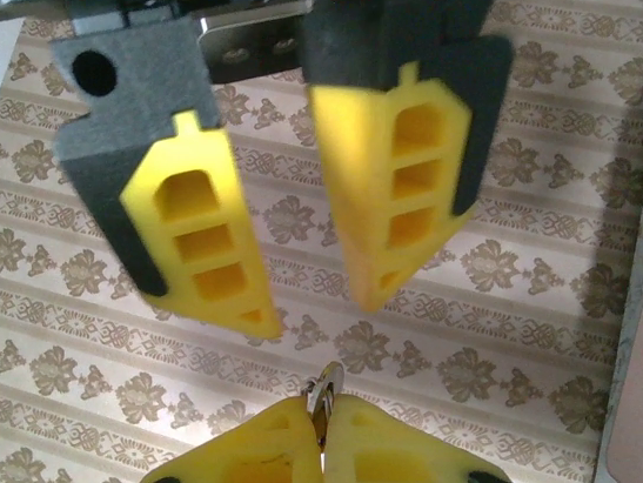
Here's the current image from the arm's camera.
1. Determine whether the spot at (45, 430) or the spot at (408, 176) is closer to the camera.
The spot at (408, 176)
2. Determine whether the spot at (287, 346) or the spot at (443, 140) is closer to the camera.
The spot at (443, 140)
3. Determine whether the spot at (143, 69) or the spot at (415, 232) is closer to the camera.
The spot at (143, 69)
4. From the camera, how far is the spot at (562, 196)?
593 millimeters
5. Q: distance between the spot at (443, 140) and the spot at (415, 232)?
23 millimeters
